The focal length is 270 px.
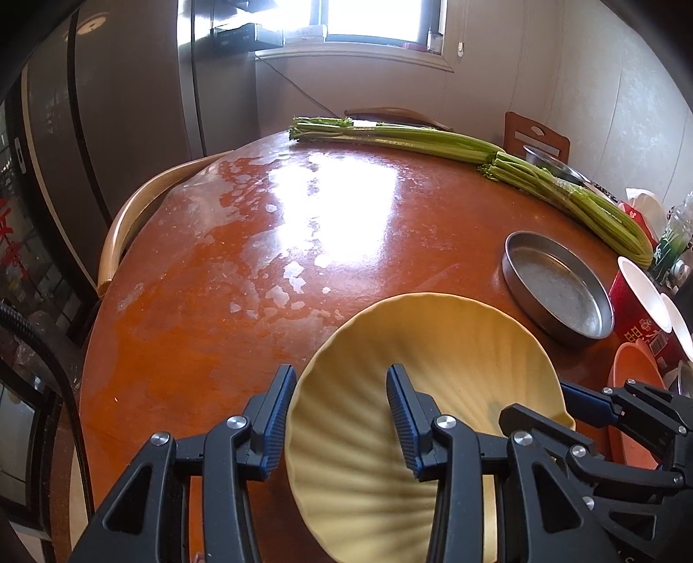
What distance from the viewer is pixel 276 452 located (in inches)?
3.14

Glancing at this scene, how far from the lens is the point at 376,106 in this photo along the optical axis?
0.994 metres

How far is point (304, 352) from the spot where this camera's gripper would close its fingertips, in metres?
0.030

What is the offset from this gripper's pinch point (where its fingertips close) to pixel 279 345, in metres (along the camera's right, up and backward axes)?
(-0.037, 0.010, -0.020)

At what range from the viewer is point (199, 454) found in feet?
0.213

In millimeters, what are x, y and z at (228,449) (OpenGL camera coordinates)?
(-34, -43, -64)

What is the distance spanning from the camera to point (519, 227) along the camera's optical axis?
0.894 ft

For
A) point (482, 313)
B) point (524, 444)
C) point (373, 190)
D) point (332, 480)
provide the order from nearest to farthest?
point (524, 444), point (332, 480), point (482, 313), point (373, 190)

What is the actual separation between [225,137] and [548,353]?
3.350 feet

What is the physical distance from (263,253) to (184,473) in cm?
17.1

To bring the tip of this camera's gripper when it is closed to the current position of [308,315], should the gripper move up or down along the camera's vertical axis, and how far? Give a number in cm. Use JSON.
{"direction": "up", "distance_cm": 2.7}

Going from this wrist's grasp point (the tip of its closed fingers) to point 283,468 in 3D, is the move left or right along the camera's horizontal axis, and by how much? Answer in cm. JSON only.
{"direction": "left", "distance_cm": 2.8}

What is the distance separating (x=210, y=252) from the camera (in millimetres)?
202

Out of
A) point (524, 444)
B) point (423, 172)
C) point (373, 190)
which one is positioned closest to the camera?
point (524, 444)

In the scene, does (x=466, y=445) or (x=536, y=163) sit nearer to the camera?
(x=466, y=445)

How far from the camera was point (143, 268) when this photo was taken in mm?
187

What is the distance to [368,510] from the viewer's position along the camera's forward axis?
0.288ft

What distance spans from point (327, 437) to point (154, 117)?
83.8 centimetres

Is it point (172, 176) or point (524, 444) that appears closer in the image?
point (524, 444)

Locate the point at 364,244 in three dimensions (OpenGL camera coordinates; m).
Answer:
(0.016, 0.048, -0.217)

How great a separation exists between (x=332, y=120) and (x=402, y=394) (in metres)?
0.476

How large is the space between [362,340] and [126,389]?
0.149 metres

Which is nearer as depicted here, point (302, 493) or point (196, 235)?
point (302, 493)

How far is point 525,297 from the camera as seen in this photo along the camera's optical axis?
169 millimetres

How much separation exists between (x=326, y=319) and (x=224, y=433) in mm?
103

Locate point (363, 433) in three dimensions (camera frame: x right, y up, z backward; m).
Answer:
(0.009, -0.061, -0.113)

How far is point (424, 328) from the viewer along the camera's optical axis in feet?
0.468
